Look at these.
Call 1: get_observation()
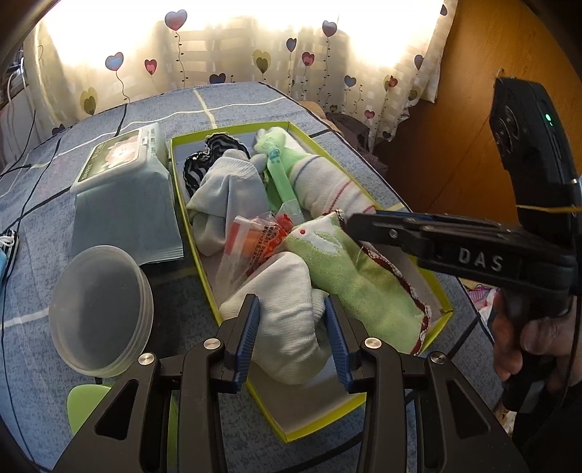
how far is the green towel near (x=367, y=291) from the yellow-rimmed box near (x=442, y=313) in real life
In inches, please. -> 3.4 inches
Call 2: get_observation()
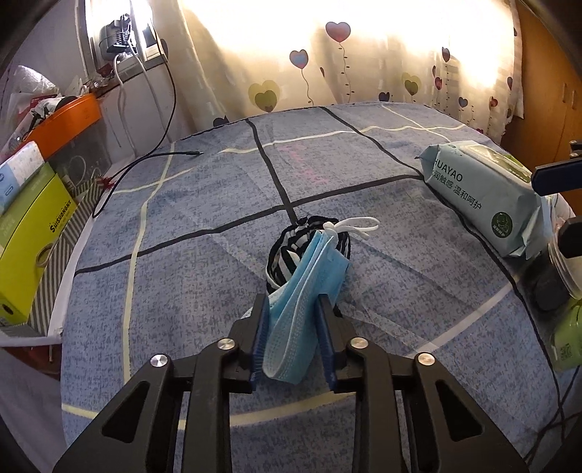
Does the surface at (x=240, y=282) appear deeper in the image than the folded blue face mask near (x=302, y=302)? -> yes
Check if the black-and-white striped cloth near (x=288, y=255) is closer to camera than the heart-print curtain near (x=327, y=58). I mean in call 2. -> yes
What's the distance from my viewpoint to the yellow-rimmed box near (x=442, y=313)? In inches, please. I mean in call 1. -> 5.7 inches
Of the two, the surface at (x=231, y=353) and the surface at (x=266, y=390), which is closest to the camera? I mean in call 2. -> the surface at (x=231, y=353)
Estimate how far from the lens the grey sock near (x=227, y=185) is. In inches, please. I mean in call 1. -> 5.8 inches
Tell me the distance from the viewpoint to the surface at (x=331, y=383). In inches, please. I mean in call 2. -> 2.6 inches
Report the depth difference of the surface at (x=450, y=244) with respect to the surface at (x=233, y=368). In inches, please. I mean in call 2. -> 3.7 inches
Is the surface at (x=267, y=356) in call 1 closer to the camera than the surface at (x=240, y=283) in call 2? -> yes
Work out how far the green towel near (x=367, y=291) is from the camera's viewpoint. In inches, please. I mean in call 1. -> 5.0 inches
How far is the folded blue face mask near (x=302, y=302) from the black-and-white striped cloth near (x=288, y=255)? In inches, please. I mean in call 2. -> 1.8 inches
